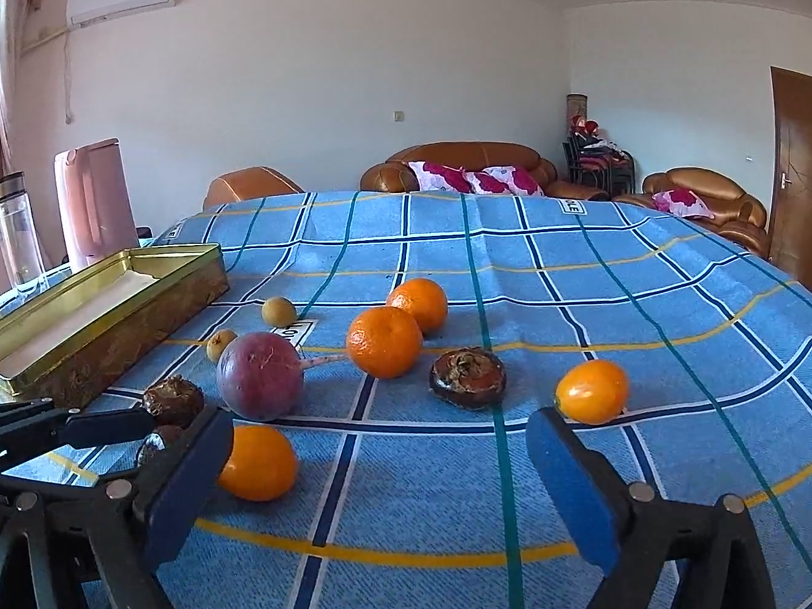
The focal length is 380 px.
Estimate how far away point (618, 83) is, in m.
3.05
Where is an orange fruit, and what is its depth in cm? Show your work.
Location: (381, 337)
Edges: (350, 324), (417, 357)
Size in pixels = √((417 - 350)² + (357 - 324)²) = 75 px
Actual size ≈ 4.6 cm
Depth = focal length × actual size / size in pixels = 380 × 4.6 / 75 = 23.3 cm
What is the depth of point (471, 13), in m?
2.74
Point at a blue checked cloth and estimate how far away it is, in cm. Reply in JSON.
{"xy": [416, 550], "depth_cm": 12.7}
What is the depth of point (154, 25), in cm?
168.1
